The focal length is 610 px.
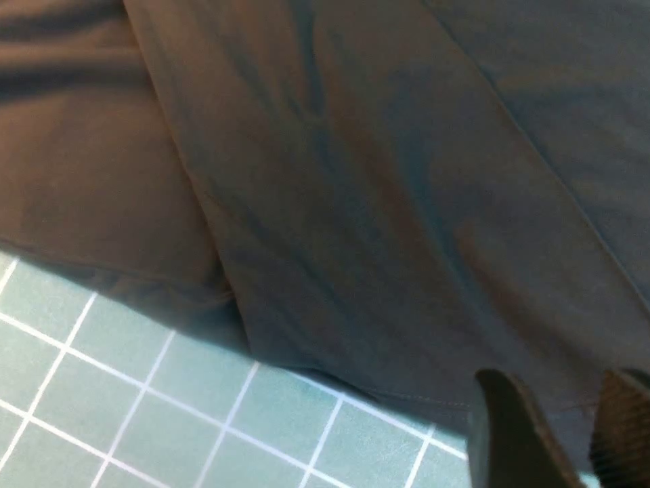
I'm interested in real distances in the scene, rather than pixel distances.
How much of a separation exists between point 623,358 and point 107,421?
274 mm

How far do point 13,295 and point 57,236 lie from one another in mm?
39

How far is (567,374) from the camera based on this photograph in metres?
0.32

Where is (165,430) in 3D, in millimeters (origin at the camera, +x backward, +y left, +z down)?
(-326, 84, 98)

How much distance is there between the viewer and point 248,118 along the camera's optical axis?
353 mm

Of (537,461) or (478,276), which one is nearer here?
(537,461)

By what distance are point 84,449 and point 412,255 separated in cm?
20.2

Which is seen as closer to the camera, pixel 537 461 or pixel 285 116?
pixel 537 461

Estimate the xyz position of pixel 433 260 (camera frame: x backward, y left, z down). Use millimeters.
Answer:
(-333, -59, 9)

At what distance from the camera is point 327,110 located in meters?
0.35

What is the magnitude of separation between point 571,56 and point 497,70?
1.70 inches

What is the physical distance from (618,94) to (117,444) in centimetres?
33.6

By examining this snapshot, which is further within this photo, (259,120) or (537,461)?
(259,120)

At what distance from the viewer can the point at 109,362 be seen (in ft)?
1.09

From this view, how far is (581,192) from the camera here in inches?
13.37

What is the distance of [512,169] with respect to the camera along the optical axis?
0.34m

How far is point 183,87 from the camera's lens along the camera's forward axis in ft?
1.18

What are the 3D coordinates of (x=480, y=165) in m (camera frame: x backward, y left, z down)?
(-0.343, -0.087, -0.044)

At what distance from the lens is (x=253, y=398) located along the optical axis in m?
0.33

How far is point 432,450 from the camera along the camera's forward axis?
31.6 cm

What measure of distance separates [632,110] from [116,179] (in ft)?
0.96
